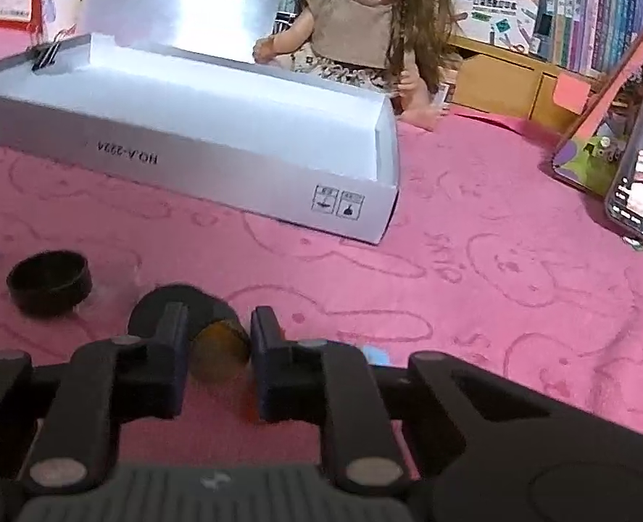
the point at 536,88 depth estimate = 62 cm.
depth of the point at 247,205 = 30 cm.
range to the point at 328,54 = 56 cm.
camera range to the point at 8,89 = 35 cm.
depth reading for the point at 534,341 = 26 cm.
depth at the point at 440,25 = 54 cm.
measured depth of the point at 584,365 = 25 cm.
